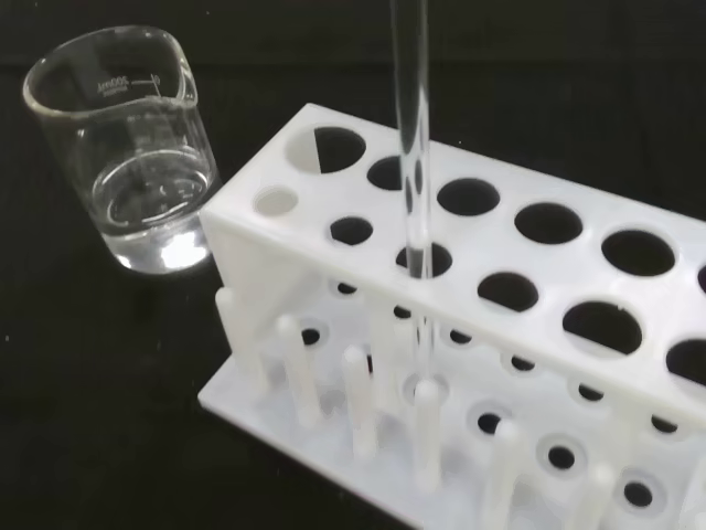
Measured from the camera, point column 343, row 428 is 26.8 cm away.
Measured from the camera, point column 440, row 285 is 20.7 cm away.
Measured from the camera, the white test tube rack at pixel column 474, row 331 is 19.8 cm away.
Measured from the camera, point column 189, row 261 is 33.7 cm away.
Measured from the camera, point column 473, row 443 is 26.0 cm away.
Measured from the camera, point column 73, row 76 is 30.9 cm away.
